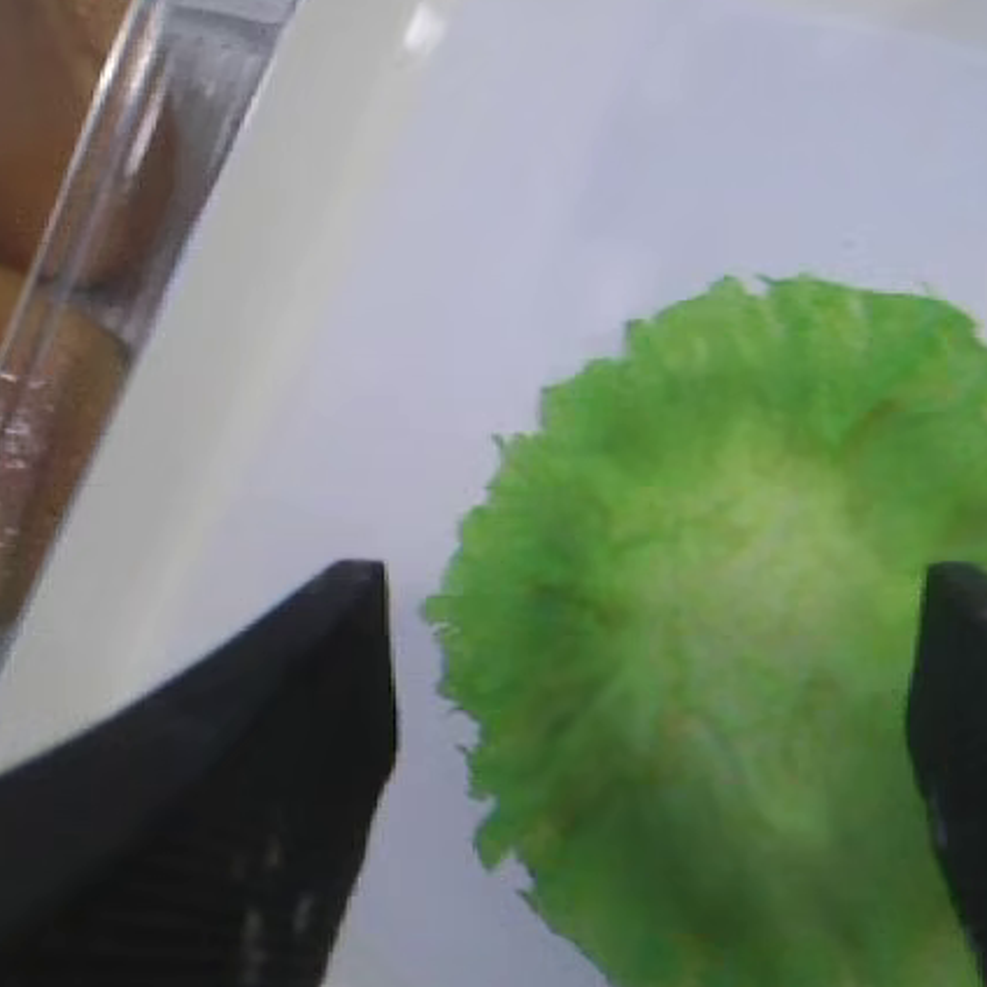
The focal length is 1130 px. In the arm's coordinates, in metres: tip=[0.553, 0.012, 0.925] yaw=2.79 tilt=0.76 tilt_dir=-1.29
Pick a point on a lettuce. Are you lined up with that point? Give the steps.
Lettuce: pixel (673, 613)
Where the gripper would land if it went straight down: (829, 652)
Gap right in the picture ≈ -0.024 m
Gap up in the picture ≈ 0.006 m
Picture right, in the arm's axes = (cos(yaw), sin(yaw)) = (cos(2.79), sin(2.79)) = (-0.939, 0.344)
Picture up, in the arm's axes = (-sin(yaw), cos(yaw)) = (-0.344, -0.939)
Move = gap right · picture right + gap up · picture up = -0.024 · (-0.939, 0.344) + 0.006 · (-0.344, -0.939) = (0.020, -0.014) m
New position = tip + move = (0.553, 0.012) + (0.020, -0.014) = (0.573, -0.002) m
Length of the move = √(0.020² + (-0.014)²) = 0.024 m
Lined up (within 0.02 m)? 0.024 ≥ 0.02, so no
